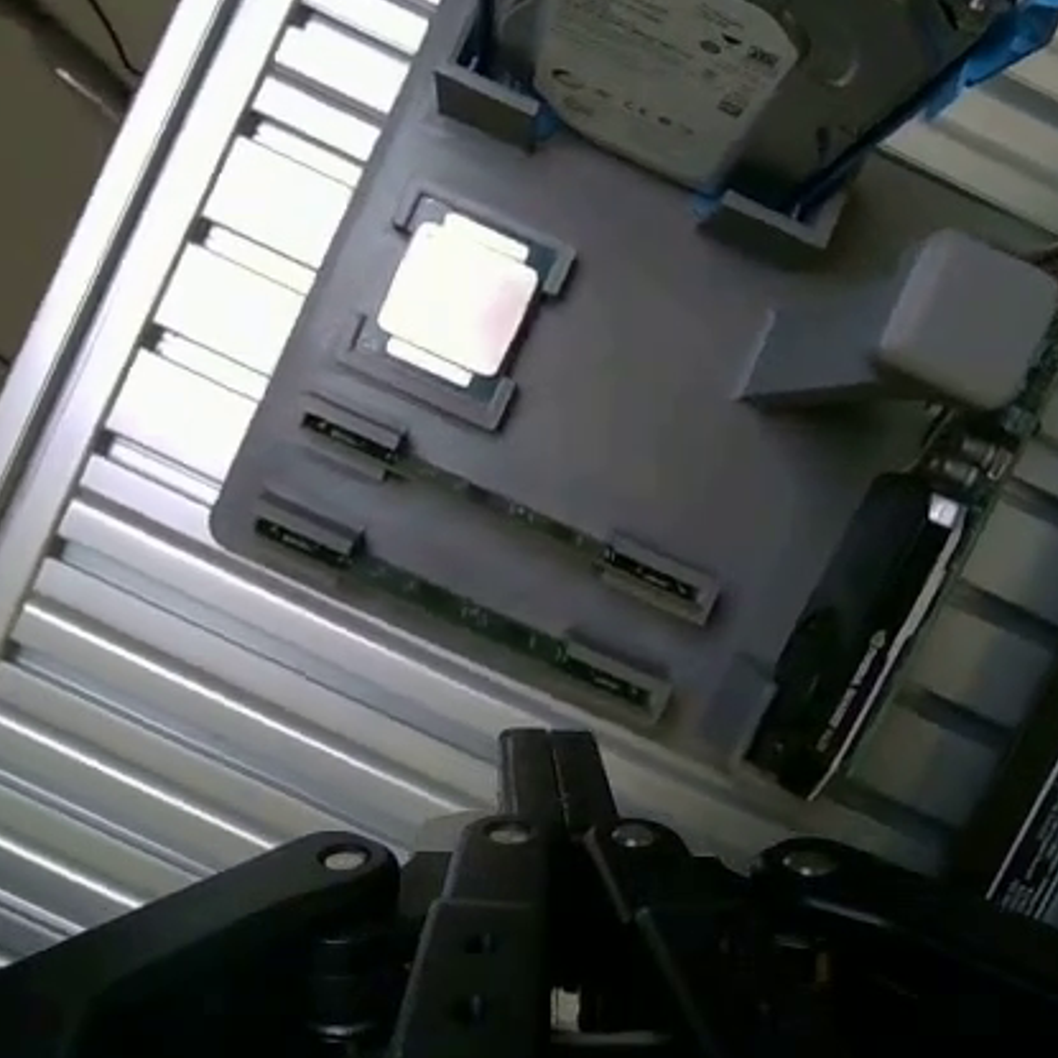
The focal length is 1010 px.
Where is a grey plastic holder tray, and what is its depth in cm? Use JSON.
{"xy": [613, 432], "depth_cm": 33.1}
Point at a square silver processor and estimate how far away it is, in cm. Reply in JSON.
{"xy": [460, 297], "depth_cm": 31.7}
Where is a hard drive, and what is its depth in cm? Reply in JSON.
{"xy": [720, 16], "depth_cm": 21.7}
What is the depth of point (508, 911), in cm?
9.1
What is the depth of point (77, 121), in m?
1.17
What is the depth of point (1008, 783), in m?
0.33
